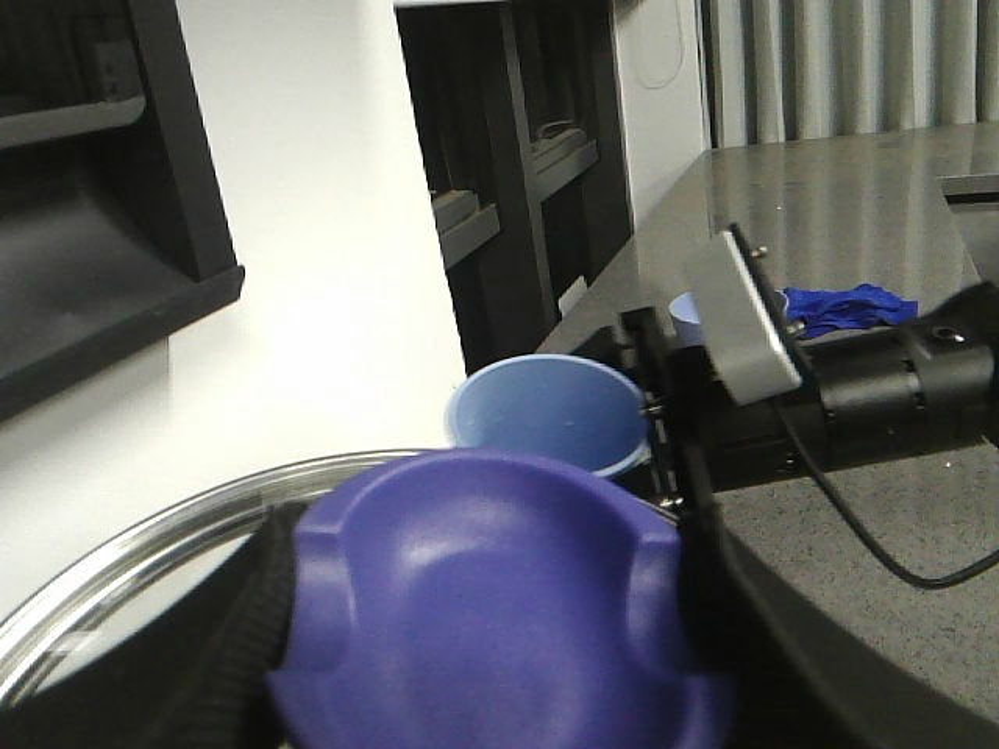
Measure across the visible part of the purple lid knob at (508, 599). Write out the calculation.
True size ≈ 4.7 cm
Edges: (295, 599), (678, 599)
Size in the image = 678 - 295 = 383 px
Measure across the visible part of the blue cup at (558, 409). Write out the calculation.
True size ≈ 8.4 cm
Edges: (458, 389), (649, 428)
Size in the image = √((649 - 458)² + (428 - 389)²) = 195 px
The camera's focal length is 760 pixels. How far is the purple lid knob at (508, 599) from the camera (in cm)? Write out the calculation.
Depth = focal length × true size / size in the image = 760 × 4.7 / 383 = 9.3 cm
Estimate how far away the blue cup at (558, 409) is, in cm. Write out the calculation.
Depth = focal length × true size / size in the image = 760 × 8.4 / 195 = 32.7 cm
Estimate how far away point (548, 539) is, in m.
0.11
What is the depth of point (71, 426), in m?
0.45
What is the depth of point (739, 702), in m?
0.08
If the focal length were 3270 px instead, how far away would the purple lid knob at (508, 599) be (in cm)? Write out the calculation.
Depth = focal length × true size / size in the image = 3270 × 4.7 / 383 = 40.1 cm
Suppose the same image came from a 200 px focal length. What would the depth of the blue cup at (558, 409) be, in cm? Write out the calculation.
Depth = focal length × true size / size in the image = 200 × 8.4 / 195 = 8.6 cm
